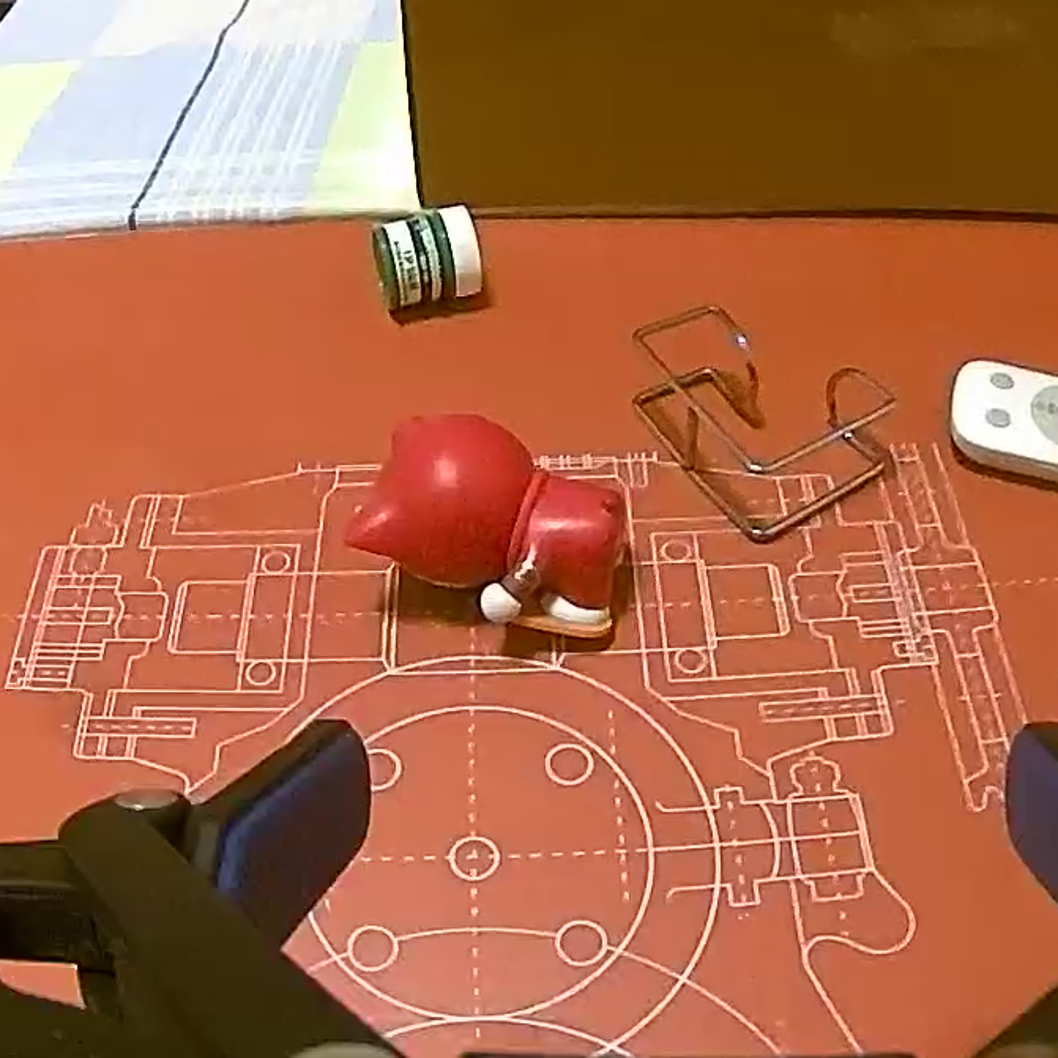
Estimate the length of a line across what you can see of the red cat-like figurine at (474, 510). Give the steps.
True span ≈ 6.6 cm
Endpoints: (385, 463), (613, 585)
Span in the image = sqrt((613 - 385)^2 + (585 - 463)^2) = 259 px
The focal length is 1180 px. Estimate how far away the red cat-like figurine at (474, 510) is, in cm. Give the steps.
Distance = focal length * true span / span in the image = 1180 * 6.6 / 259 = 30.1 cm
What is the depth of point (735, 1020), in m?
0.238
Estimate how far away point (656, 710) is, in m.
0.293
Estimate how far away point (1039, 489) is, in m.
0.355
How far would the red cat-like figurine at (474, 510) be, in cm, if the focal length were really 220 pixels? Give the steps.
Distance = focal length * true span / span in the image = 220 * 6.6 / 259 = 5.6 cm
